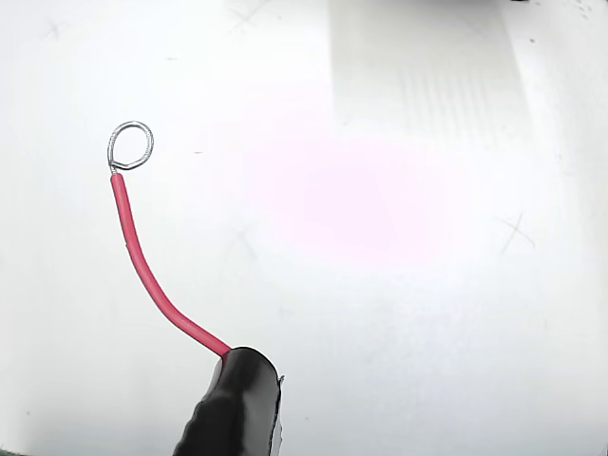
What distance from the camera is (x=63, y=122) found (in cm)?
27.8

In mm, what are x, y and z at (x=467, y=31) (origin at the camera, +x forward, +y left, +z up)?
(303, -72, 98)

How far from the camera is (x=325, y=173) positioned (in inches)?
10.53

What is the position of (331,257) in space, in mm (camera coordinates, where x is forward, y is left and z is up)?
(252, -3, -10)

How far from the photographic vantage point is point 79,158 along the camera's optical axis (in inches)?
10.63

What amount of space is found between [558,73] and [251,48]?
0.15 m

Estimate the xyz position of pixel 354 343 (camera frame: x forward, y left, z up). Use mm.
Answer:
(238, -12, -41)

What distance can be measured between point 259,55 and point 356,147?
0.221 feet

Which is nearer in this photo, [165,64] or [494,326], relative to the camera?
[494,326]

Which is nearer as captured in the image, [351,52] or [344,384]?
[344,384]

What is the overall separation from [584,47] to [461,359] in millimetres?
181

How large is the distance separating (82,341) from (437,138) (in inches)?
6.67

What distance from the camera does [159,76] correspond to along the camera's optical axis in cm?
28.8

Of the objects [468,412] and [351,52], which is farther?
[351,52]

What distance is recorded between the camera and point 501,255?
0.25 metres

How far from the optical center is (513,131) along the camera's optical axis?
278 millimetres

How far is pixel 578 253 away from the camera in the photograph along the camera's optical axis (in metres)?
0.25

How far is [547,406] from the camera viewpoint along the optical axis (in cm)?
22.7

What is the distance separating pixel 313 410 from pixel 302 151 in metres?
0.11

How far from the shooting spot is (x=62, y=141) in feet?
0.90

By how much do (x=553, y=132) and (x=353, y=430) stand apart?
0.16 metres
